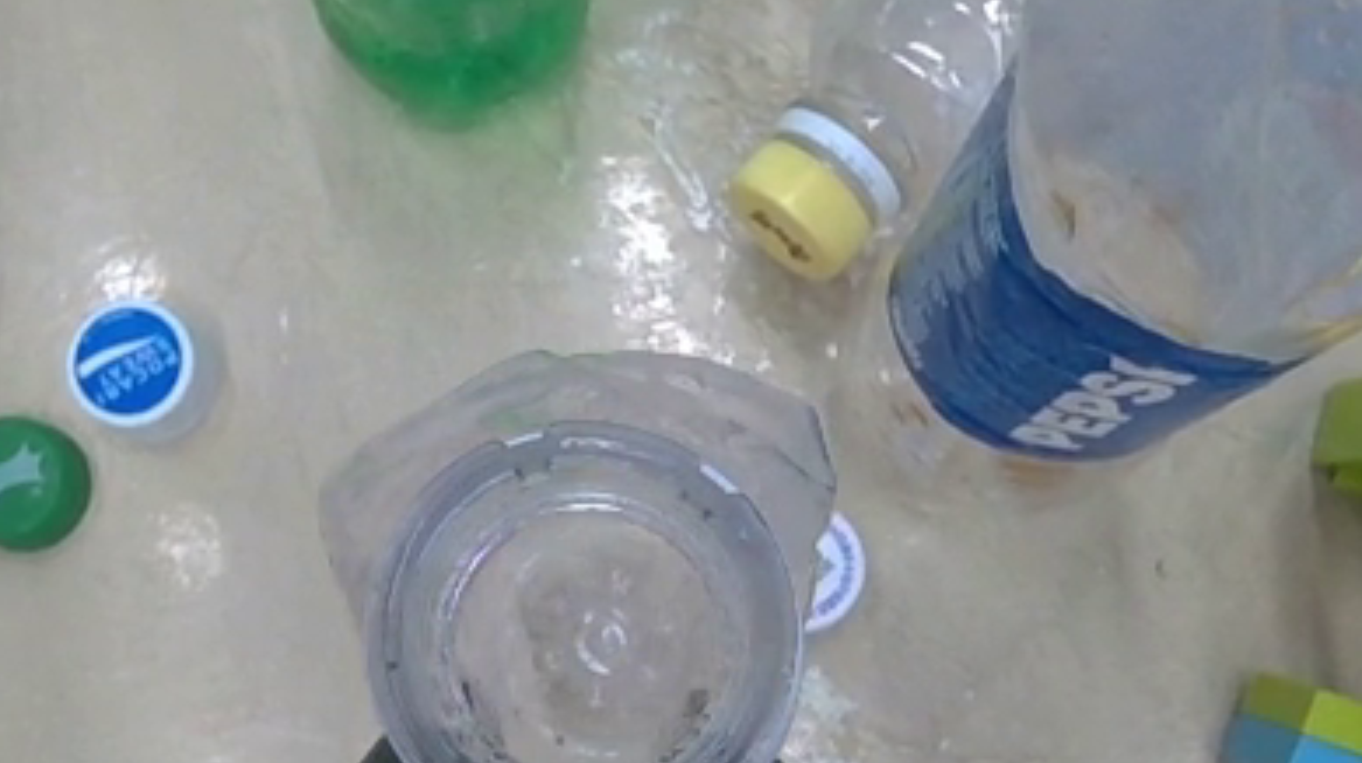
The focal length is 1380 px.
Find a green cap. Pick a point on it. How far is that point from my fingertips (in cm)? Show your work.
Where the fingertips would meet: at (585, 726), depth ≈ 14.9 cm
Green cap: at (22, 484), depth ≈ 30.3 cm
Ahead = object depth - fingertip depth = 30.3 - 14.9 = 15.4 cm
Right of the fingertips ≈ -12.6 cm
Down from the fingertips ≈ -3.5 cm
Total distance = sqrt(ahead^2 + right^2 + down^2) = sqrt(15.4^2 + (-12.6)^2 + (-3.5)^2) = 20.2 cm
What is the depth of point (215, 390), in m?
0.316
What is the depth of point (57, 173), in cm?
32.5
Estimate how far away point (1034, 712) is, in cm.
30.4
